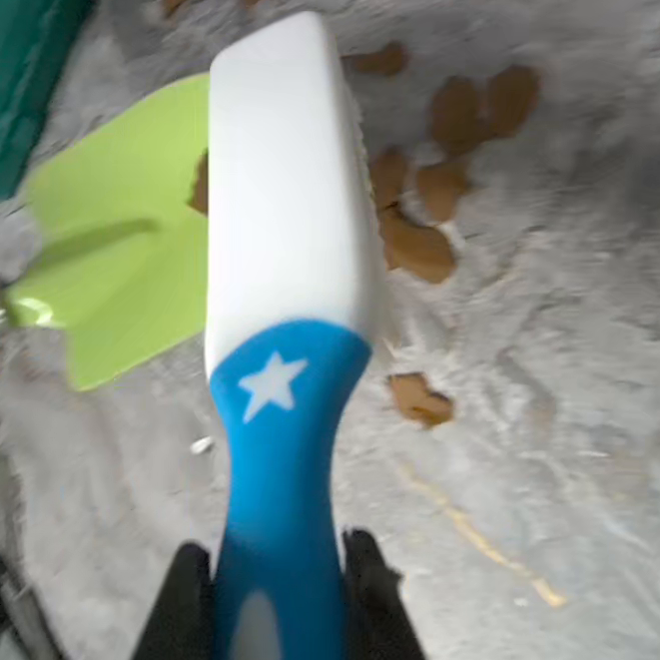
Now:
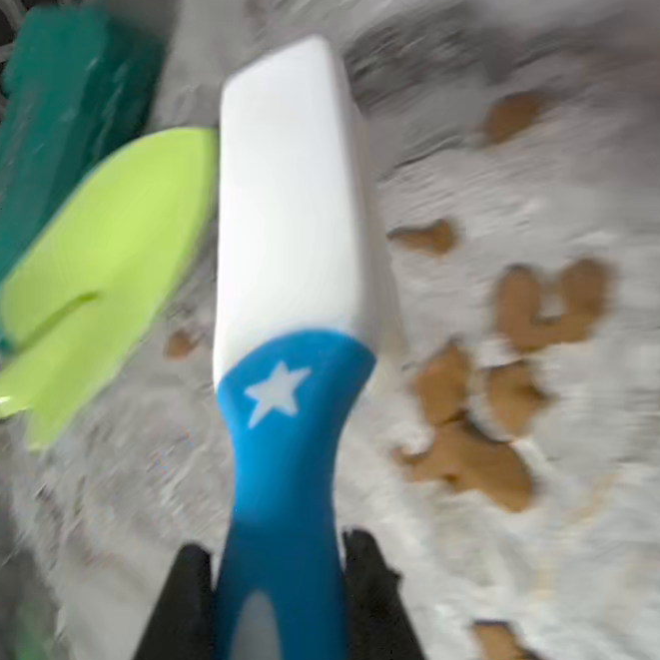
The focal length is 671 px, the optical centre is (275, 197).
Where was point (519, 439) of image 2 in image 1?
[443, 223]
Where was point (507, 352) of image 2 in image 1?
[439, 153]
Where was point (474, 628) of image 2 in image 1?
[390, 382]
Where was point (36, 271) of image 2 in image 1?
moved
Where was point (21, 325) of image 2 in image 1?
moved
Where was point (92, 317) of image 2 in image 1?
moved
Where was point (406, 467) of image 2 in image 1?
hidden
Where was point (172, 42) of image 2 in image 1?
out of view
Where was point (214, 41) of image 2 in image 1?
out of view
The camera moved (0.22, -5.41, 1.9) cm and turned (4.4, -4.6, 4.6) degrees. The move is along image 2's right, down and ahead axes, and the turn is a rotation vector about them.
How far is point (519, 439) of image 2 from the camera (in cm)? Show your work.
Same point in image 1: (443, 223)
Lens distortion: small, but non-square pixels can throw off triangulation
Depth by eye ~ 22.7 cm
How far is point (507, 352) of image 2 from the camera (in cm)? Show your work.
Same point in image 1: (439, 153)
Lens distortion: small, but non-square pixels can throw off triangulation
Depth by eye ~ 23.7 cm
